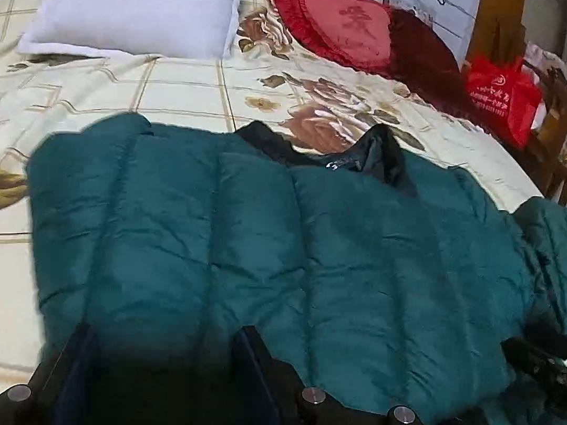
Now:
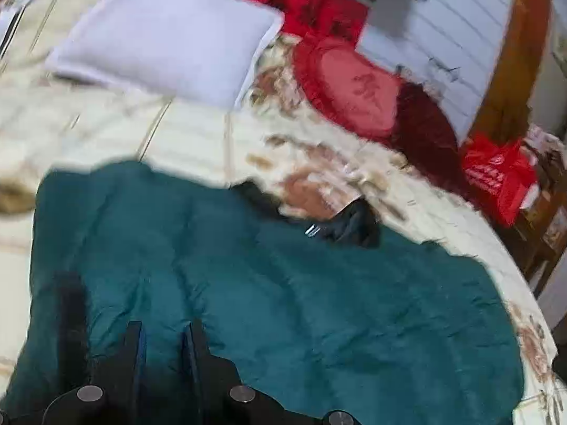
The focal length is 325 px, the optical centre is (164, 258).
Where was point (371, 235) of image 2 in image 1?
[399, 163]
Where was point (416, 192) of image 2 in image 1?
[428, 118]
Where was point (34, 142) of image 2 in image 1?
[16, 126]
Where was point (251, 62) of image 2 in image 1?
[233, 8]
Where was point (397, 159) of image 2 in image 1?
[400, 89]
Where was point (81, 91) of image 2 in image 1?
[59, 66]
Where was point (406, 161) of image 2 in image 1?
[409, 89]
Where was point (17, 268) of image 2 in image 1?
[14, 261]
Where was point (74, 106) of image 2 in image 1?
[54, 82]
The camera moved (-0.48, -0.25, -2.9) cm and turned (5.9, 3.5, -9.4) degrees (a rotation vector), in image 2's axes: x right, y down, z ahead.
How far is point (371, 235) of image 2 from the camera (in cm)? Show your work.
Same point in image 1: (399, 163)
Lens distortion: too large to triangulate
Estimated depth: about 27.2 cm
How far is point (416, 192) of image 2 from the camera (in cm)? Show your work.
Same point in image 1: (428, 118)
Lens distortion: too large to triangulate
Estimated depth: about 49.4 cm
